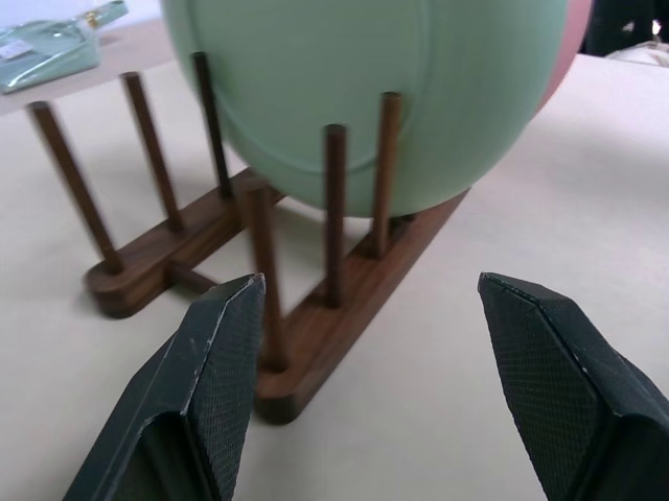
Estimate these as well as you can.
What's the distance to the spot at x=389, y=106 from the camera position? approx. 15.5cm
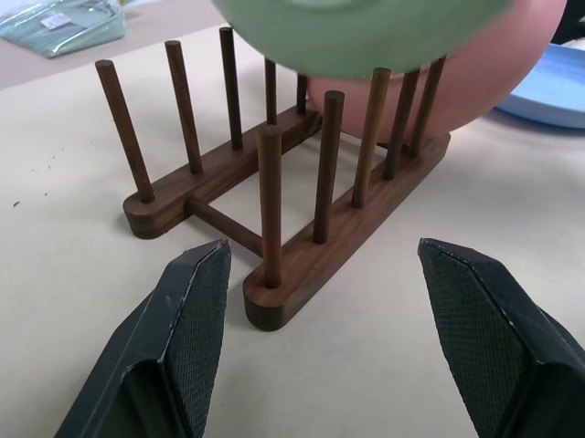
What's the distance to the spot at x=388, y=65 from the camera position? approx. 18.1cm
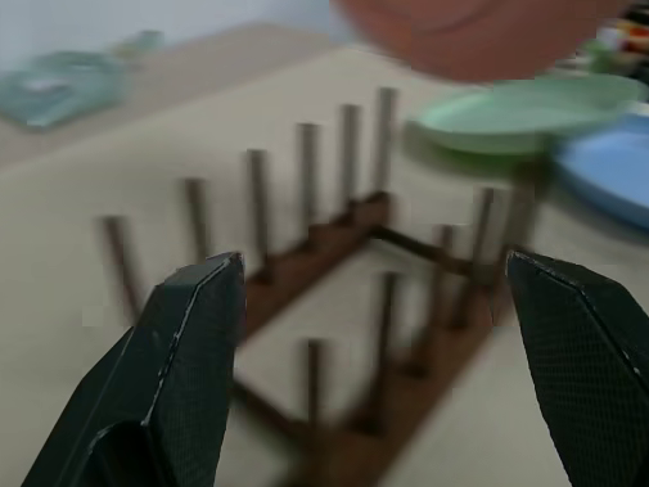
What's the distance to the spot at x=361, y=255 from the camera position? approx. 33.7cm
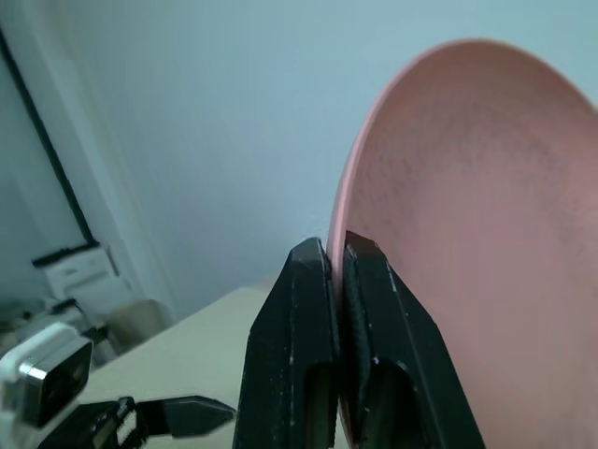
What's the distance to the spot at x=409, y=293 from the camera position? approx. 7.0cm
